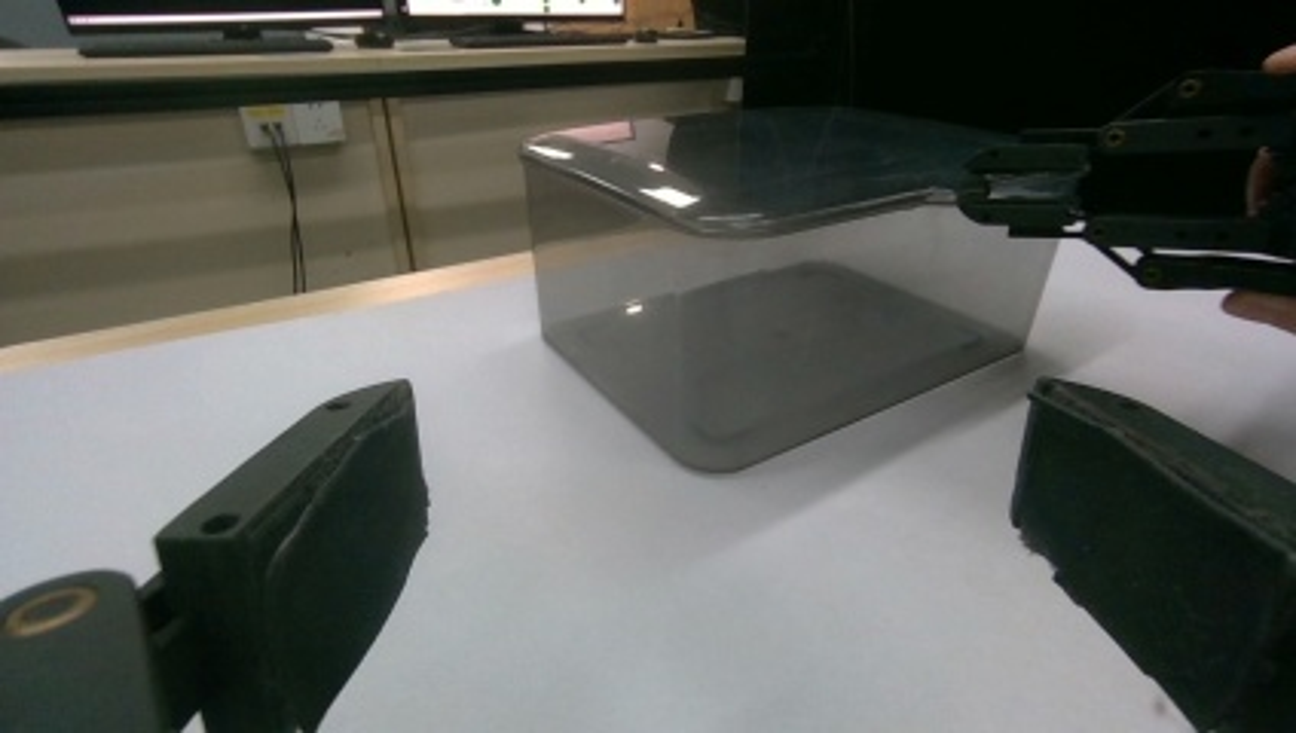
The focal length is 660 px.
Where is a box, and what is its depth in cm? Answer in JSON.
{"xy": [774, 285], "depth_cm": 22.5}
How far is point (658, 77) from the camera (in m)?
1.263
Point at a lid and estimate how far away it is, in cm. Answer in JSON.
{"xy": [753, 172], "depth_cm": 25.5}
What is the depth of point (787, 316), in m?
0.236
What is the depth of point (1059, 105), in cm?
113.6
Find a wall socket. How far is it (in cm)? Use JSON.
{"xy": [307, 120], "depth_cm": 124.4}
